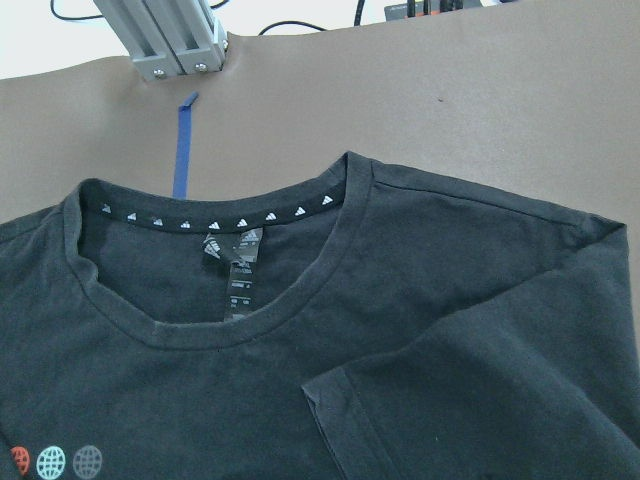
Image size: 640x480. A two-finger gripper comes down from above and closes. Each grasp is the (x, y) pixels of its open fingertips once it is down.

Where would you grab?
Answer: [[205, 272], [237, 237]]

